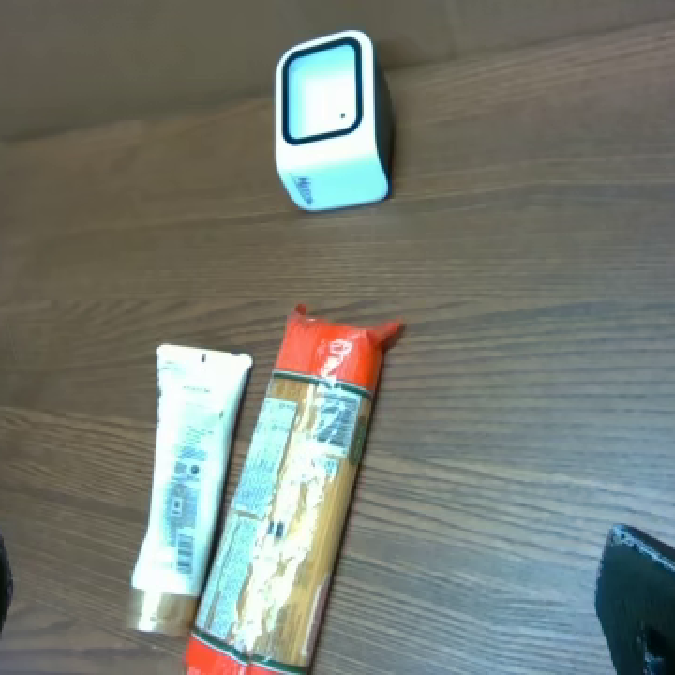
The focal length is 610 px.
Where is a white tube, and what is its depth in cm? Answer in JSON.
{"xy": [203, 375], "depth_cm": 46.8}
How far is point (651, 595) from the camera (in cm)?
7.9
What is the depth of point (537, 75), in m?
0.513
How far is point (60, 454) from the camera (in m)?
0.556
